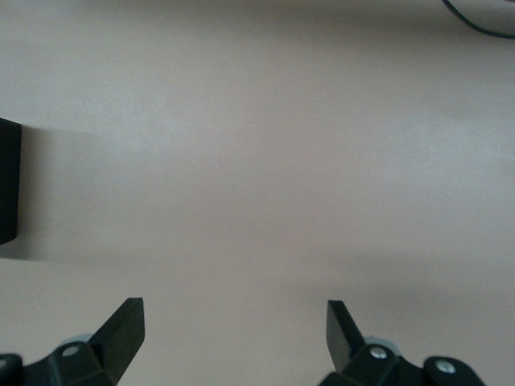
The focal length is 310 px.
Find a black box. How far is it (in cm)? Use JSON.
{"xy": [10, 129], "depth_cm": 54.6}
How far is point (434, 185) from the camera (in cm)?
57.6
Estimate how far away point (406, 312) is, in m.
0.589
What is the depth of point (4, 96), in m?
0.575
